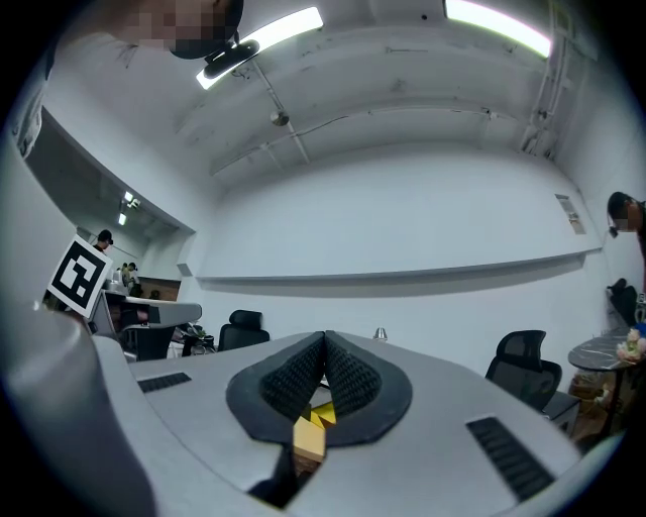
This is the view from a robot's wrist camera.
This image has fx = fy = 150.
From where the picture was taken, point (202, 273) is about 1.77 m away.
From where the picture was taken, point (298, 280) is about 1.41 m away.
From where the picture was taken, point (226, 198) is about 2.40 m away.
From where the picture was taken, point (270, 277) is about 1.39 m away.
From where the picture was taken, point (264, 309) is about 1.42 m away.
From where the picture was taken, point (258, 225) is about 1.73 m away.
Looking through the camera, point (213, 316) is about 1.60 m away.
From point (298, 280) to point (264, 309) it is 0.46 m.
